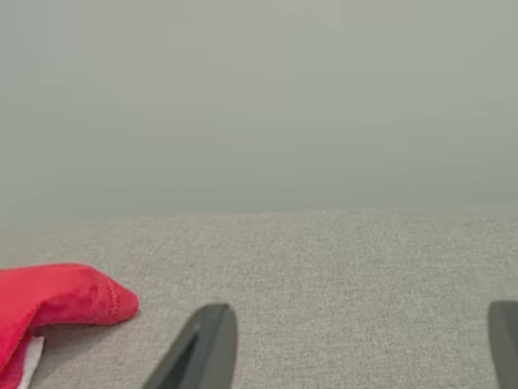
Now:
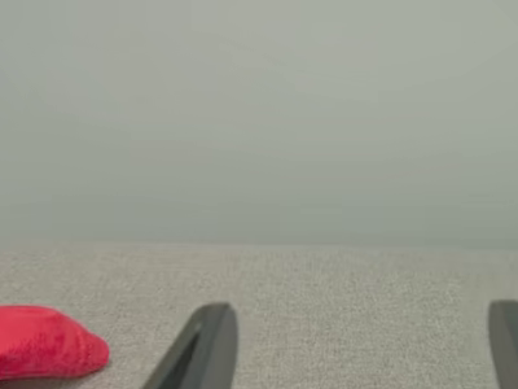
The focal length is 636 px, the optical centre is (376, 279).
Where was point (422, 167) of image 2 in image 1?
[426, 134]
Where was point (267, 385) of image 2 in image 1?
[284, 323]
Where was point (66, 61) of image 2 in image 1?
[78, 52]
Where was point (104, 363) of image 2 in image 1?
[134, 312]
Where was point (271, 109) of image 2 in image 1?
[276, 86]
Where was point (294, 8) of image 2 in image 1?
out of view
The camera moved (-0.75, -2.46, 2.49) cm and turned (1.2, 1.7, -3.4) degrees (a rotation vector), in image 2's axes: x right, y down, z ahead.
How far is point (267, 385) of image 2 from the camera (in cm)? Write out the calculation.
Match in image 1: (284, 323)
Lens distortion: small
Without the rotation = (284, 323) rotated by (-1.2, -1.7, 3.4) degrees = (262, 331)
Shift in y = 331 - 385 = -54 px
Pixels from centre = 331 - 279 = 52 px
Depth = (focal length · move down - pixels from centre · move ahead) / shift = (636 · (-2.46) - 52 · 2.49) / (-54) = (-1564.56 - 129.48) / (-54) = -1694.04 / (-54) = 31.4 cm
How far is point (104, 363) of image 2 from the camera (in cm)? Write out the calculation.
Match in image 1: (134, 312)
Lens distortion: small
Without the rotation = (134, 312) rotated by (-1.2, -1.7, 3.4) degrees = (110, 311)
Shift in y = 311 - 363 = -52 px
Pixels from centre = 311 - 279 = 32 px
Depth = (focal length · move down - pixels from centre · move ahead) / shift = (636 · (-2.46) - 32 · 2.49) / (-52) = (-1564.56 - 79.68) / (-52) = -1644.24 / (-52) = 31.6 cm
